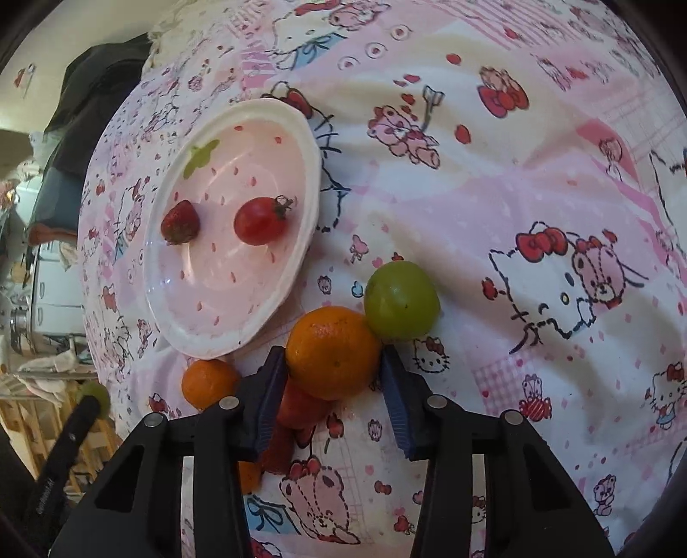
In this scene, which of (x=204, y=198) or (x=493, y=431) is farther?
(x=204, y=198)

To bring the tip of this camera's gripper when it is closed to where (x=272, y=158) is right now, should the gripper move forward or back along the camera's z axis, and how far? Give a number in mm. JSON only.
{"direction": "forward", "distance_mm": 44}

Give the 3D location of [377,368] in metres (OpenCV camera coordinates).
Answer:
(0.020, 0.036, 0.111)

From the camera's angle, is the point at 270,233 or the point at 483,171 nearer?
the point at 483,171

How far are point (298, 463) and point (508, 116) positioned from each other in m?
0.217

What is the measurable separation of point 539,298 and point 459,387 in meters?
0.050

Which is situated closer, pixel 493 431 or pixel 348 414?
pixel 493 431

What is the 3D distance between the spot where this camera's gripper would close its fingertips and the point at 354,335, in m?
0.029

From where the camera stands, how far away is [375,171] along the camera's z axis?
0.424 ft

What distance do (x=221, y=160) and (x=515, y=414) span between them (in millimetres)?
259

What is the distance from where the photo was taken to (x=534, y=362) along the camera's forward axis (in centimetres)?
8.0

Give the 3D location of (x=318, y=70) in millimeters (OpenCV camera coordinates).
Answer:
(-10, -151, 140)

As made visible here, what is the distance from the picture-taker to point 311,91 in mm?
137

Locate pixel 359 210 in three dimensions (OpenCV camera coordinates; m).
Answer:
(0.013, -0.037, 0.127)

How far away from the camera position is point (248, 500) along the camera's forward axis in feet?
0.429

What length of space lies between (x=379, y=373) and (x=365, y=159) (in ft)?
0.361

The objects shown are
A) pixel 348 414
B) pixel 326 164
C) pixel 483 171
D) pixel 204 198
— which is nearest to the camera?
pixel 483 171

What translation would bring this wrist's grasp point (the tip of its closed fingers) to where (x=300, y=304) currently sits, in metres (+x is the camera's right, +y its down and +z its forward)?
(-0.019, -0.026, 0.018)

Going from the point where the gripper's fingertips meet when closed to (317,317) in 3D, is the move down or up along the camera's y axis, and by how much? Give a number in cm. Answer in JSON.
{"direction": "up", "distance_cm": 2.3}

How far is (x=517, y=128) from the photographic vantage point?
87 mm

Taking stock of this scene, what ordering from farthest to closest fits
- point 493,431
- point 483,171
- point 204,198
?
point 204,198
point 483,171
point 493,431

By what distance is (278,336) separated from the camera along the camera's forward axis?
0.154 m

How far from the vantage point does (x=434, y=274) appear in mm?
105

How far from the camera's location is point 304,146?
0.456ft

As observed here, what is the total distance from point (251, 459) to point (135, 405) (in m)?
0.274

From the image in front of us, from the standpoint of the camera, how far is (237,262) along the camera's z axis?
184 mm

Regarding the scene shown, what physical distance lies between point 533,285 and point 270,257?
147 mm
